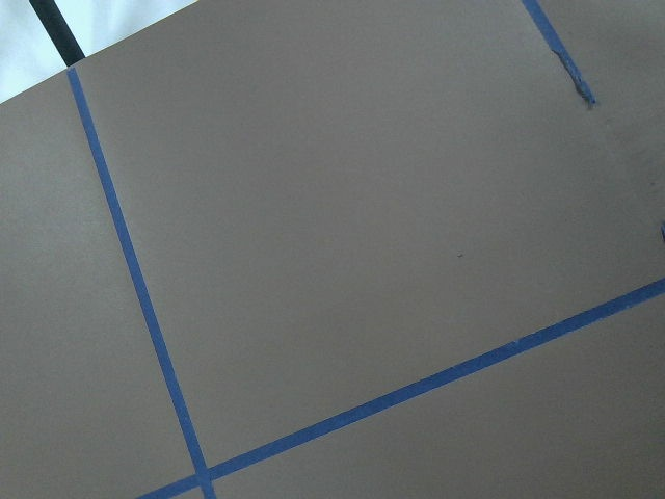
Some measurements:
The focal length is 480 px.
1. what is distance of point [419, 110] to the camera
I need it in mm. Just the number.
407
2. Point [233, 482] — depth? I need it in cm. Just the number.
38.7
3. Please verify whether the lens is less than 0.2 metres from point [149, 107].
No
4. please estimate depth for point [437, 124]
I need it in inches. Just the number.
15.8
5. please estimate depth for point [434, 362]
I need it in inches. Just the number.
14.8
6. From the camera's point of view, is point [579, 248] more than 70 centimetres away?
No
